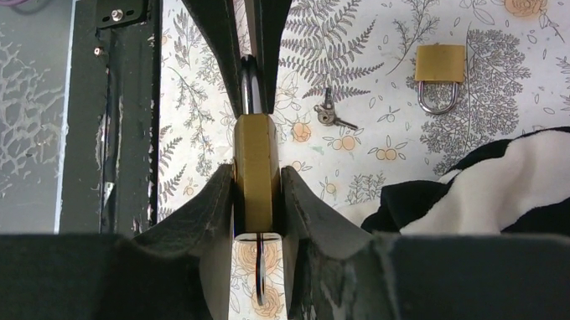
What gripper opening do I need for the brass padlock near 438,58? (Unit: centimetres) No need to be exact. That'd be about 4 cm.
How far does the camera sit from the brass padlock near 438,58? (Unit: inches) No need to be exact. Roughly 12 in from the viewpoint.
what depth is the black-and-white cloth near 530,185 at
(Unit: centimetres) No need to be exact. Roughly 21 cm.
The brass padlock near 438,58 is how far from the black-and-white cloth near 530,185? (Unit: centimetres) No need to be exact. roughly 12 cm
